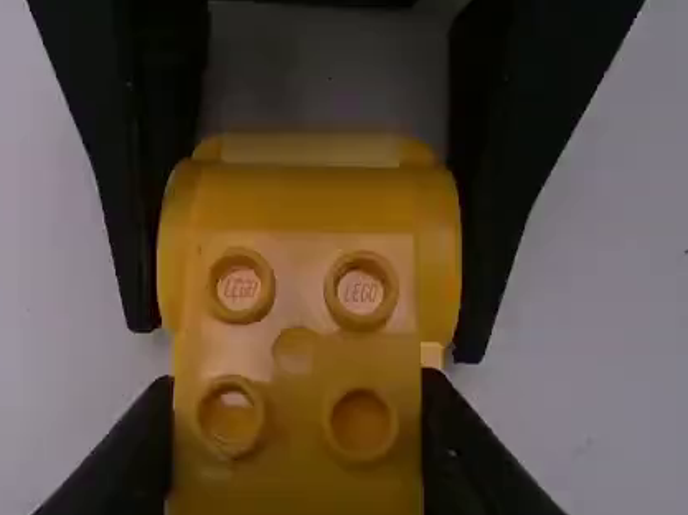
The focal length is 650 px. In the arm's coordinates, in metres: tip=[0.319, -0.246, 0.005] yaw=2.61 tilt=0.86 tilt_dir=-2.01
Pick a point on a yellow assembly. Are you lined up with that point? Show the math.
Yellow assembly: at (297, 344)
Spot straight below the gripper: (297, 410)
Error right in the picture ≈ 0.001 m
Error up in the picture ≈ 0.008 m
Picture right, in the arm's axes = (cos(yaw), sin(yaw)) = (cos(2.61), sin(2.61)) = (-0.862, 0.507)
Picture up, in the arm's axes = (-sin(yaw), cos(yaw)) = (-0.507, -0.862)
Move = error right × picture right + error up × picture up = 0.001 × (-0.862, 0.507) + 0.008 × (-0.507, -0.862) = (-0.005, -0.006) m
Target = tip + move = (0.319, -0.246) + (-0.005, -0.006) = (0.314, -0.252) m
Length of the move = √((-0.005)² + (-0.006)²) = 0.008 m
Lined up (within 0.02 m)? 0.008 < 0.02, so yes
